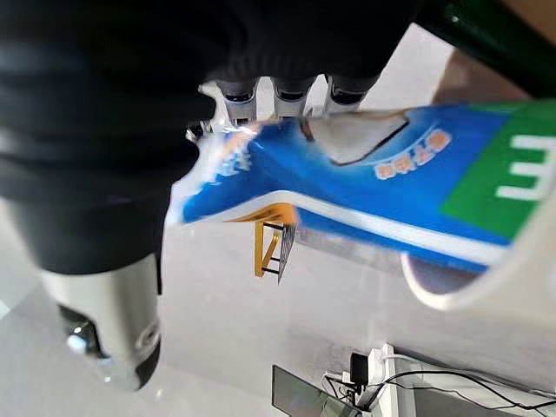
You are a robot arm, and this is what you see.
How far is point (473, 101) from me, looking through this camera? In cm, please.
14
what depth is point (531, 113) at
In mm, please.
69
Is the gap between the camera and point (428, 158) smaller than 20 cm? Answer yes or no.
Yes
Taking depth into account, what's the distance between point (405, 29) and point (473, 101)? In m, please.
0.10
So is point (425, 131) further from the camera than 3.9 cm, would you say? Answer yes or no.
Yes
